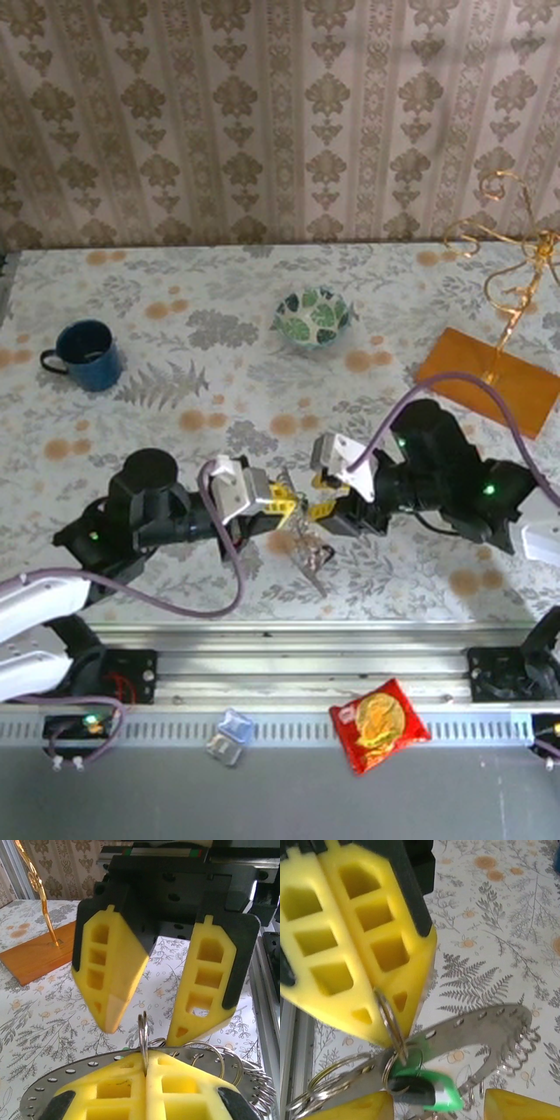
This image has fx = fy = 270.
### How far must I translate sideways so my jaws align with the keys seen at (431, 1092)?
0.3 centimeters to the left

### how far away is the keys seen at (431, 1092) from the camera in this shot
10.2 centimeters

